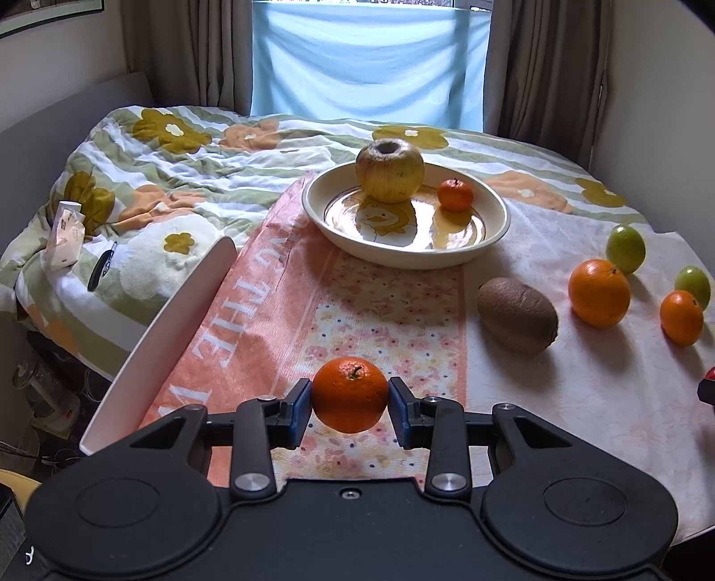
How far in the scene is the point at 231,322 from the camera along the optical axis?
0.737 ft

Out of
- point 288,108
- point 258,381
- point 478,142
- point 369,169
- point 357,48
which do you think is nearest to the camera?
point 258,381

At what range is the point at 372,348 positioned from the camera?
0.221 metres

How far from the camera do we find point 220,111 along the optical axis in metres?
1.233

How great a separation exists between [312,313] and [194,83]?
1.565 metres

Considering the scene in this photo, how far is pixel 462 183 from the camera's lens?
32.4 centimetres

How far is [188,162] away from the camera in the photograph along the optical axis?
3.022ft

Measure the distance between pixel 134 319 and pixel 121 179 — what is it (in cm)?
51.9

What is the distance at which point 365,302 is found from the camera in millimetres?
250

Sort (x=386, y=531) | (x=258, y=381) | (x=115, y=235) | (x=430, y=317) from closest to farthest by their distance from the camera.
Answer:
(x=386, y=531)
(x=258, y=381)
(x=430, y=317)
(x=115, y=235)

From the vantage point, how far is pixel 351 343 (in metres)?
0.224

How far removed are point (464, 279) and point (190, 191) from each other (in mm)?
839

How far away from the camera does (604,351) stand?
211 mm

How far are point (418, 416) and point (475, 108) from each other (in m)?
1.704

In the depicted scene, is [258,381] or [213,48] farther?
[213,48]

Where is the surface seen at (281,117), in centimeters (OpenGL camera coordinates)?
(-27.7, 77.0, -115.1)

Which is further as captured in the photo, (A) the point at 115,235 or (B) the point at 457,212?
(A) the point at 115,235

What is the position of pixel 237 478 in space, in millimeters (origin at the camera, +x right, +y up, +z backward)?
(-24, -36, -62)

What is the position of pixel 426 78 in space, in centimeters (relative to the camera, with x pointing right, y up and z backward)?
(35.9, 109.8, -126.7)

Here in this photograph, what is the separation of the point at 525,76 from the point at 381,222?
1.411 m

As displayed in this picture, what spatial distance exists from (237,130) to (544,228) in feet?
3.925

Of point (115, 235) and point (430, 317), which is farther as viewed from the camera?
point (115, 235)

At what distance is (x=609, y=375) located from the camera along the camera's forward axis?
0.642 feet
